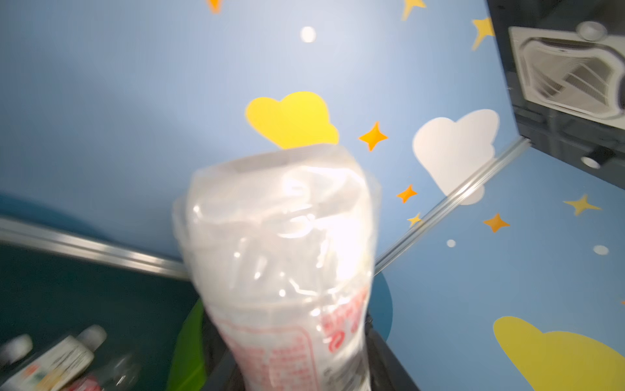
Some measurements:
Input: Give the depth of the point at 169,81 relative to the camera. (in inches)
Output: Estimated at 14.1 inches.
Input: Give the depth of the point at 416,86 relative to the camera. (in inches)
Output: Estimated at 19.1 inches.
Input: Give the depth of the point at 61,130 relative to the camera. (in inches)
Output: Estimated at 14.1 inches.
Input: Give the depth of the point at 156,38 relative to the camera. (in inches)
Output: Estimated at 12.6 inches.
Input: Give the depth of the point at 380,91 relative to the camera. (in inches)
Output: Estimated at 18.4 inches.
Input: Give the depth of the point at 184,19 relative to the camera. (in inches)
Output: Estimated at 12.5 inches.
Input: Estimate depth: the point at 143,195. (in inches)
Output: Roughly 18.4 inches.
